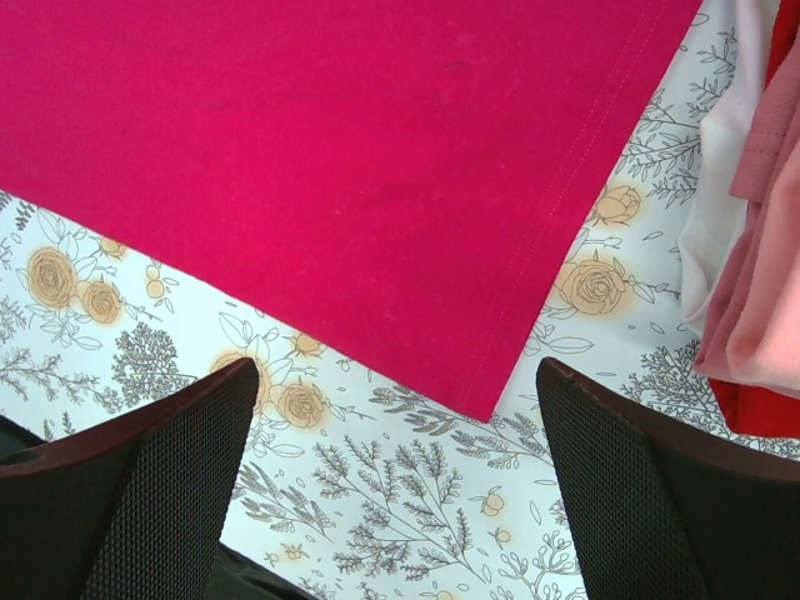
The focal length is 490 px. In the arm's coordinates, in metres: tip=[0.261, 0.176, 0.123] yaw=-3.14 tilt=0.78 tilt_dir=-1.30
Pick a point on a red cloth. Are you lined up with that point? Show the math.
Red cloth: at (381, 171)
Where the gripper would land, going straight down: (452, 316)
Gap right in the picture ≈ -0.037 m
Gap up in the picture ≈ 0.073 m
Picture right, in the arm's axes = (cos(yaw), sin(yaw)) = (cos(-3.14), sin(-3.14)) = (-1.000, -0.002)
Picture up, in the arm's axes = (-sin(yaw), cos(yaw)) = (0.002, -1.000)
Move = gap right × picture right + gap up × picture up = -0.037 × (-1.000, -0.002) + 0.073 × (0.002, -1.000) = (0.037, -0.073) m
Goal = tip + move = (0.261, 0.176) + (0.037, -0.073) = (0.298, 0.103) m
Length of the move = √(0.037² + (-0.073)²) = 0.082 m
Lined up (within 0.02 m)? 0.082 ≥ 0.02, so no
